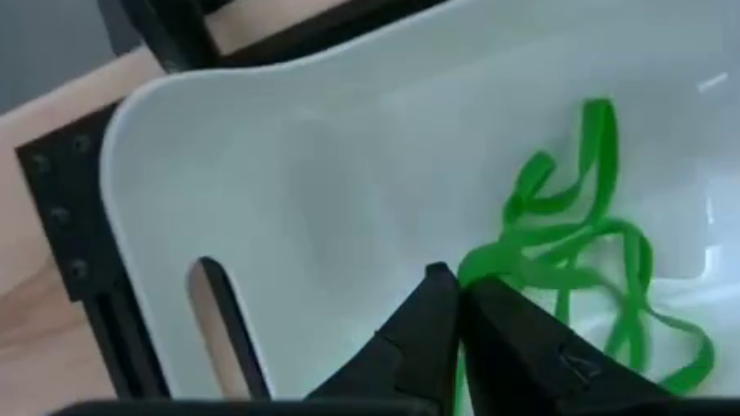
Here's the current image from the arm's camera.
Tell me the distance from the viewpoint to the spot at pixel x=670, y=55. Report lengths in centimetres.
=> 15.5 centimetres
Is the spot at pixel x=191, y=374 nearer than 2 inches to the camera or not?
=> No
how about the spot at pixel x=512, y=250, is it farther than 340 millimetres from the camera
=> No
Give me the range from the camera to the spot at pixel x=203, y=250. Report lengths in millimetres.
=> 144 millimetres
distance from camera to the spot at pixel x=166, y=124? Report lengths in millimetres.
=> 126 millimetres
